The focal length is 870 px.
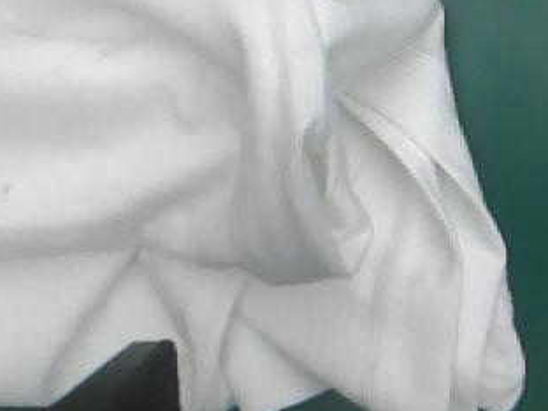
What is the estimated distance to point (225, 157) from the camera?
7.91 inches

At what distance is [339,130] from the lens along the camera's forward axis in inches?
8.15

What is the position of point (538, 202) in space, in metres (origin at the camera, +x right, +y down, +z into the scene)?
(0.073, -0.001, 0.232)

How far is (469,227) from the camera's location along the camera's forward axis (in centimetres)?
21.1

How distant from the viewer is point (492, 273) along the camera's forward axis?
214 millimetres

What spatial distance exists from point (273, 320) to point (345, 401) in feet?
0.169

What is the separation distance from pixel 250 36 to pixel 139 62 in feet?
0.113

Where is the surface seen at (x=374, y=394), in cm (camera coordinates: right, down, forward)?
(2.5, 4.7, 21.6)

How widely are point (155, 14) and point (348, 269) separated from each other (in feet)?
0.240

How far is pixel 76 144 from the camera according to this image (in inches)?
8.43

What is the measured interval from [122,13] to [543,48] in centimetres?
10.9

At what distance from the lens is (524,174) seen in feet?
0.762

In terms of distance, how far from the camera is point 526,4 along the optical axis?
8.93 inches

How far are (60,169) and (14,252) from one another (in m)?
0.026

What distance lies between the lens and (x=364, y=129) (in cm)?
21.0

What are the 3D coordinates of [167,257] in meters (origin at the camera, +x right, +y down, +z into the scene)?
(-0.026, 0.013, 0.222)

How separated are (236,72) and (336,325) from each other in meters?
0.067

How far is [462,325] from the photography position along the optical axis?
21.7 centimetres
